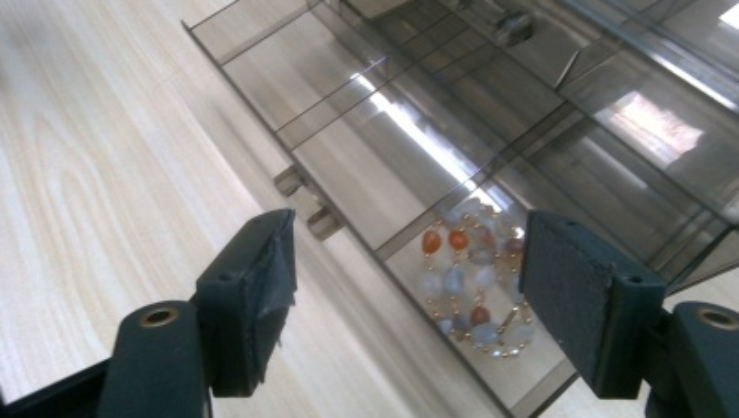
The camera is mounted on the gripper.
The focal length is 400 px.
1. Which is nearest the camera out of the surface at (457, 99) and the surface at (52, 316)?
surface at (52, 316)
2. Is distance camera to the surface at (710, 327) smaller than 5.4 inches?
Yes.
3. The surface at (633, 132) further away than the surface at (356, 28)?
No.
4. What distance is the surface at (716, 132) from the camera at (inches)?
4.4
5. Based on this photo, what's the distance between the surface at (457, 99) and the surface at (716, 132) (inches)?
5.7
6. The surface at (585, 365) — depth (inches)?
2.9
